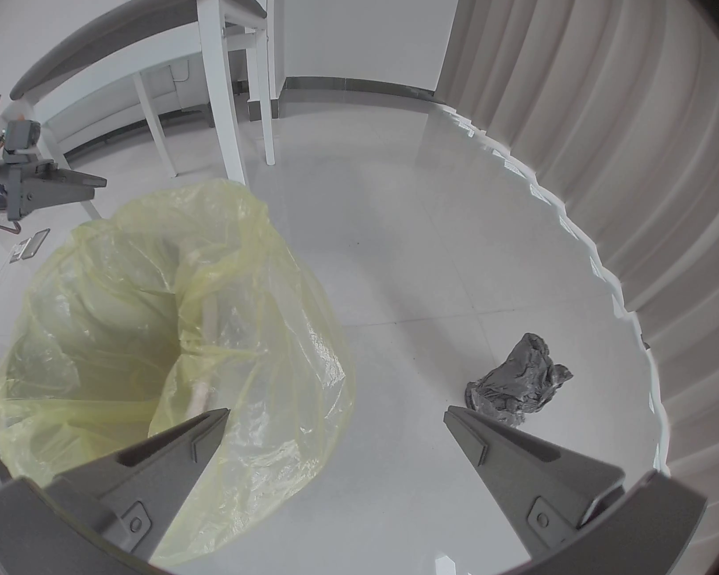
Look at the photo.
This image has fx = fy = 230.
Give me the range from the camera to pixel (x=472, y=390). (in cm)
about 29.3 centimetres
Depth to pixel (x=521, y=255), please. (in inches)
about 22.5 inches
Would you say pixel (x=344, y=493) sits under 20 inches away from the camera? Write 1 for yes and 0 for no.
1
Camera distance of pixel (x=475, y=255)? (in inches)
about 21.0 inches
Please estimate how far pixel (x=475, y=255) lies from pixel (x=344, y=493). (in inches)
about 21.7 inches
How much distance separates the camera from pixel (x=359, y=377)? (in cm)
about 33.5 centimetres
